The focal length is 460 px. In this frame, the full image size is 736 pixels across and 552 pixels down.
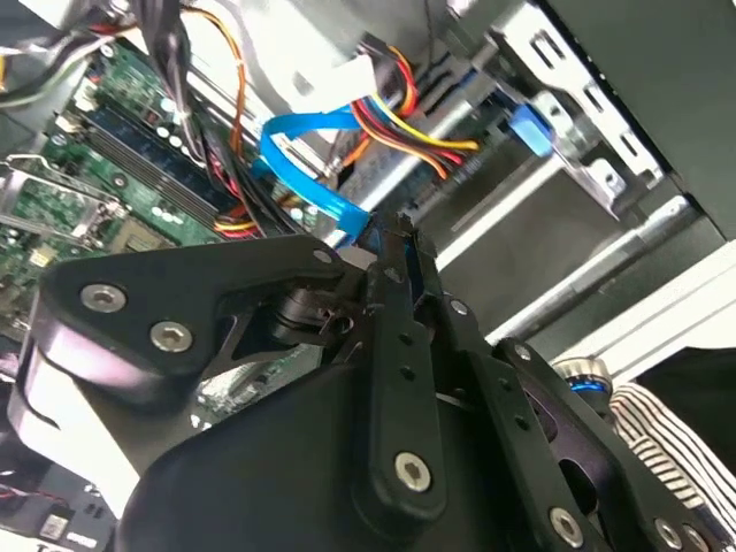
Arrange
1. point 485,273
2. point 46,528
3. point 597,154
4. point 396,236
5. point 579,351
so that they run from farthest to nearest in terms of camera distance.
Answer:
point 579,351, point 46,528, point 485,273, point 597,154, point 396,236

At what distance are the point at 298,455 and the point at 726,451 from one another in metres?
0.69

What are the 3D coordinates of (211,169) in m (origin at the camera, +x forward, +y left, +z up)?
(0.259, 0.088, 0.059)

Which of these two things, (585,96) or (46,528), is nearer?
(585,96)

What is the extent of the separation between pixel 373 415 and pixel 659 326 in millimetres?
449

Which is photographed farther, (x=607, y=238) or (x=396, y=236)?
(x=607, y=238)

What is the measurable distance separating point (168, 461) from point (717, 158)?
0.598 ft

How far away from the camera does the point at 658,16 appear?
12.8 centimetres

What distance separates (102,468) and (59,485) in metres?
0.31

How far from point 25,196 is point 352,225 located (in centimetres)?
28.9

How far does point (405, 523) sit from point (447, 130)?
144 millimetres

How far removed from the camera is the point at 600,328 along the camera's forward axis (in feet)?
0.62

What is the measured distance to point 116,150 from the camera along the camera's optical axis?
28.1cm

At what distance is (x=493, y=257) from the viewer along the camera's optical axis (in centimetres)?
27.0

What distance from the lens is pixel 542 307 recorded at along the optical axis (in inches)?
7.59

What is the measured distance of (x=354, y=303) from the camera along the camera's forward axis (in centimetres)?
11.3

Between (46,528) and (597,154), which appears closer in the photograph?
(597,154)

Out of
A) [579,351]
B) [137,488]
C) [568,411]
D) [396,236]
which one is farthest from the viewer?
[579,351]

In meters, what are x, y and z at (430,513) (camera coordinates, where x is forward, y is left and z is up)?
(0.058, -0.008, -0.031)

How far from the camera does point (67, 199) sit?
12.75 inches

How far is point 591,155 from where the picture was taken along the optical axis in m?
0.17

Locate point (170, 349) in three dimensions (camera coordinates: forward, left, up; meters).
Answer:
(0.068, 0.029, -0.011)

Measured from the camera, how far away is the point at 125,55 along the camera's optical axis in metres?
0.28
